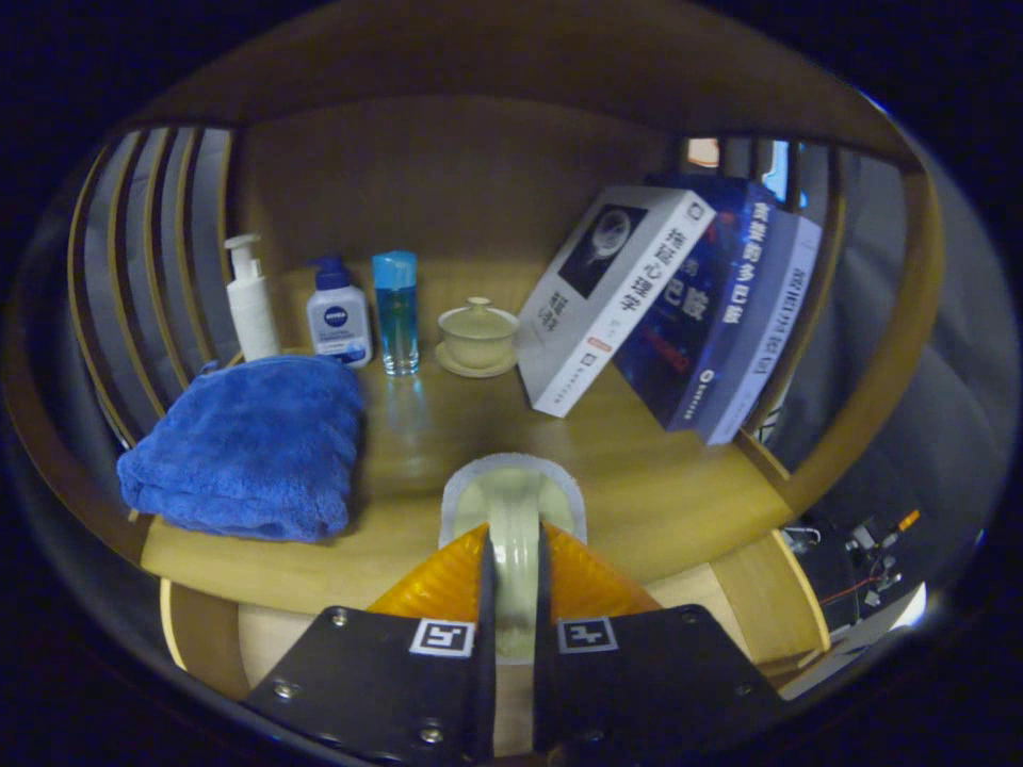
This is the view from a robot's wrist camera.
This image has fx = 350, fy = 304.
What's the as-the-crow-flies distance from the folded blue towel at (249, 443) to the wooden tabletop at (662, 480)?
I get 11.7 inches.
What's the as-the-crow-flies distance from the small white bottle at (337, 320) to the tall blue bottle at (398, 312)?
I get 2.7 inches.
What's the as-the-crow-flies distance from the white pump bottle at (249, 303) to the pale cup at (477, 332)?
I get 9.2 inches.
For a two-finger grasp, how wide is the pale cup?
About 2.8 inches across.
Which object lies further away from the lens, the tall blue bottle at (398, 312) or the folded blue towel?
That's the tall blue bottle.
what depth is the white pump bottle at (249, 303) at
It's roughly 9.9 inches from the lens.
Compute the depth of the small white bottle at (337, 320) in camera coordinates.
Maybe 12.0 inches.
